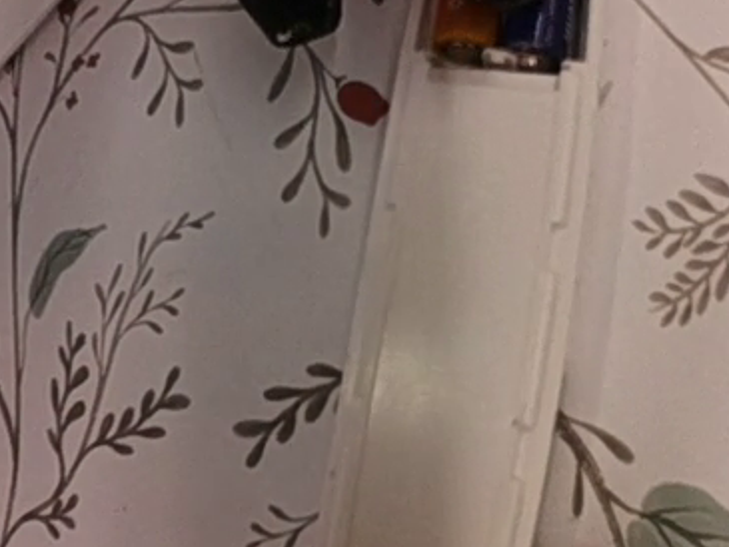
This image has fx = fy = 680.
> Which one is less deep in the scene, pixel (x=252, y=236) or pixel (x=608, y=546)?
Checking pixel (x=252, y=236) against pixel (x=608, y=546), the one with less depth is pixel (x=608, y=546).
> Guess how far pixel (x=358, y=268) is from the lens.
The photo places pixel (x=358, y=268) at a depth of 11.7 cm.
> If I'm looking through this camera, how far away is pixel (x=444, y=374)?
The camera sees pixel (x=444, y=374) at a depth of 8.6 cm.
